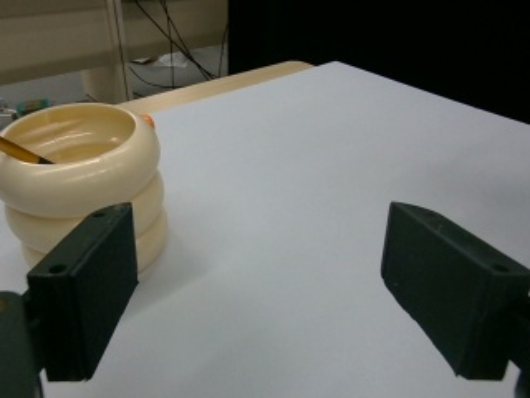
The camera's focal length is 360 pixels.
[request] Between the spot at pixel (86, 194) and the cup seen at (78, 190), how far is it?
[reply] 0.2 inches
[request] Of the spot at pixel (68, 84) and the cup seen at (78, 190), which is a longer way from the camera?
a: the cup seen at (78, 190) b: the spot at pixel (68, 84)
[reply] b
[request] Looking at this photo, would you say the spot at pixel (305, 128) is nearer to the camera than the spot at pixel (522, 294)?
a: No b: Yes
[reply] a
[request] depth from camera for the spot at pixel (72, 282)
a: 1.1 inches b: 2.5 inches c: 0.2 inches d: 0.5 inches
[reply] b
